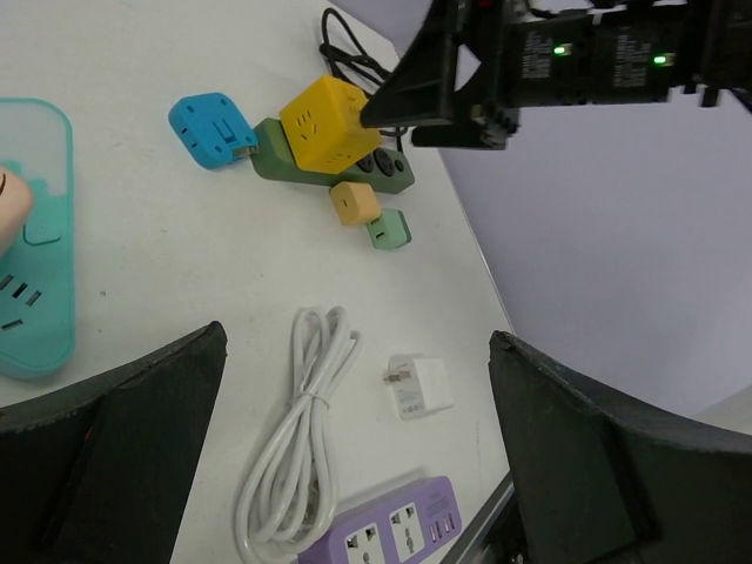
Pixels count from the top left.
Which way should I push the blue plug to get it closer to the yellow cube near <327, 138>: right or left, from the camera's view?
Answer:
Right.
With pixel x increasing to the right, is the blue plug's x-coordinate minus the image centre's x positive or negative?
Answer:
Negative.
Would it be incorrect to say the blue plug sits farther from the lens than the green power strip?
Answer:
Yes.
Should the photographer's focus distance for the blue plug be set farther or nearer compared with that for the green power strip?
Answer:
Nearer.
